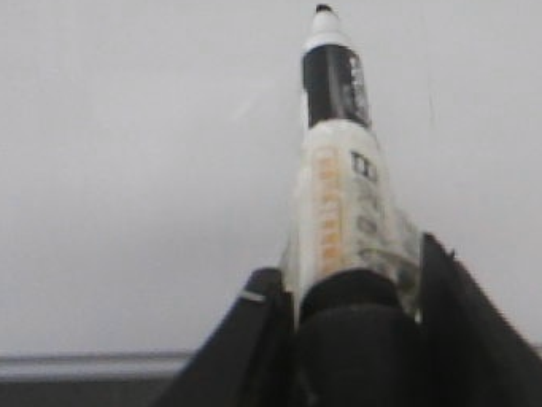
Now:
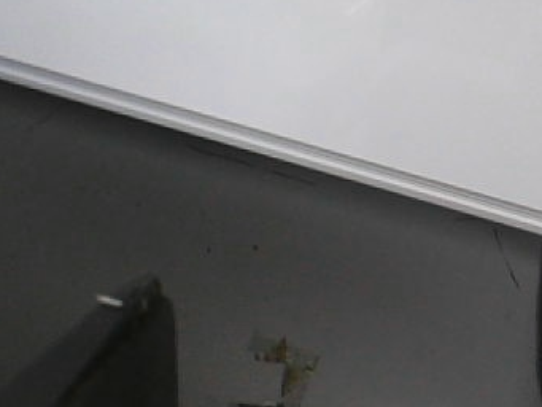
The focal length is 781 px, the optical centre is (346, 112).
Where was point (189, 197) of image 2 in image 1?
hidden
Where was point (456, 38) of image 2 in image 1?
[294, 197]
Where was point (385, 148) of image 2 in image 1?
hidden
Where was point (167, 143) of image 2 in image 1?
hidden
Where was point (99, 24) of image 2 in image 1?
out of view
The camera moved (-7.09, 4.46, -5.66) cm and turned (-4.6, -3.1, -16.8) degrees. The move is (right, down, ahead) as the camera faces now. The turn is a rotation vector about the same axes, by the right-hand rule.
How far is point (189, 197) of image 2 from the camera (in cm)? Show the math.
In image 1: hidden, so can't triangulate
Depth by eye: about 118.1 cm
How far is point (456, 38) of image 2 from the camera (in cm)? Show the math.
In image 1: (294, 197)
Lens distortion: small
Without the rotation = (294, 197) rotated by (4.6, 3.1, 16.8) degrees = (323, 122)
Disparity in x = 323 - 456 = -133 px
Pixels from centre = 323 - 346 = -23 px
Depth = (focal length * move right - pixels from centre * move ahead) / disparity = (781 * (-7.09) - (-23) * (-5.66)) / (-133) = (-5537.29 - 130.18) / (-133) = -5667.47 / (-133) = 42.6 cm
